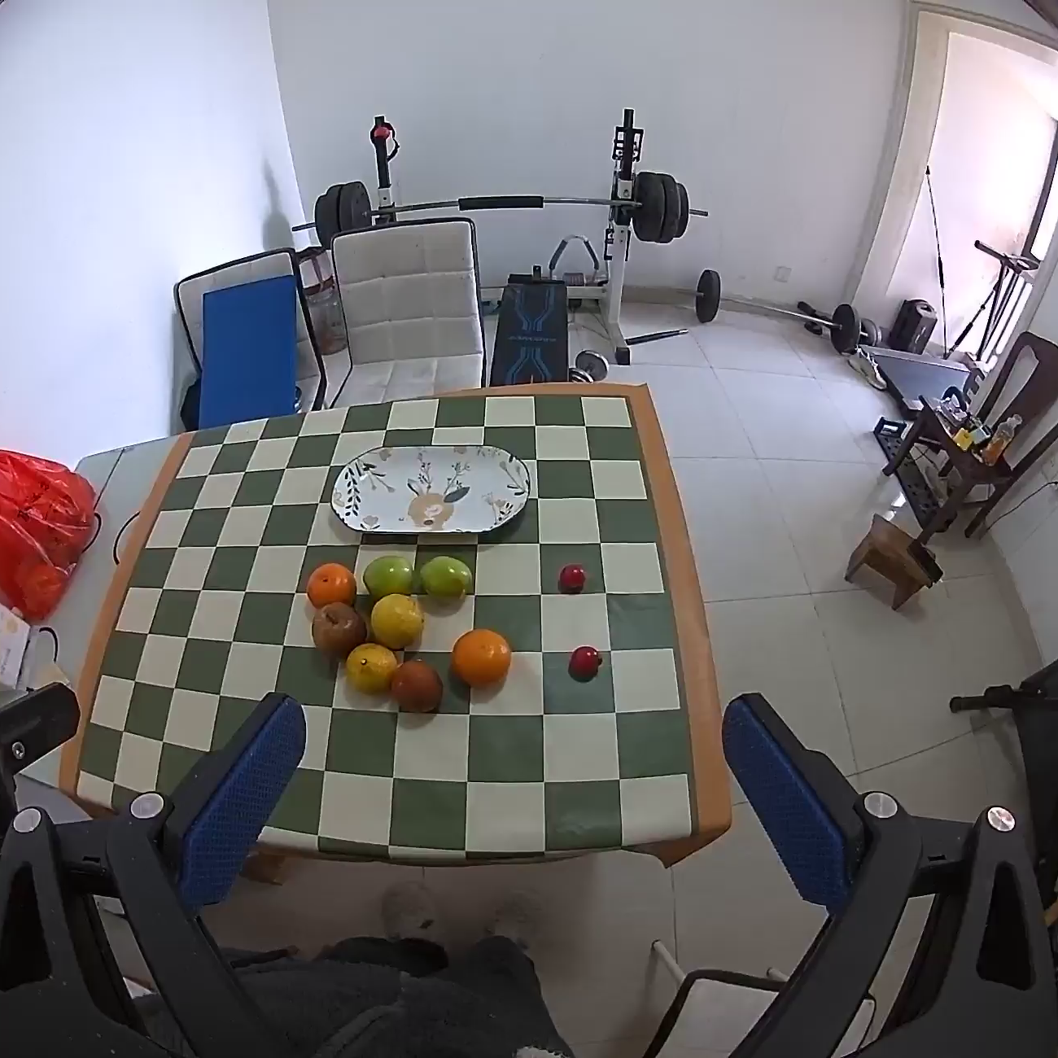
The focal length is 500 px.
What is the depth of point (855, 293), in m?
2.118
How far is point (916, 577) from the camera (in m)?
1.240
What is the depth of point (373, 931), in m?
0.910
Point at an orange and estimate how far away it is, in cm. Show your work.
Location: (483, 657)
Edges: (451, 659), (511, 659)
Span in pixels = 511 - 451 = 60 px
Physical span ~ 6.5 cm
Depth = focal length * physical span / span in pixels = 500 * 6.5 / 60 = 54.2 cm
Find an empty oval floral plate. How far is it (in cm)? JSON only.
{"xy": [432, 491], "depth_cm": 69.8}
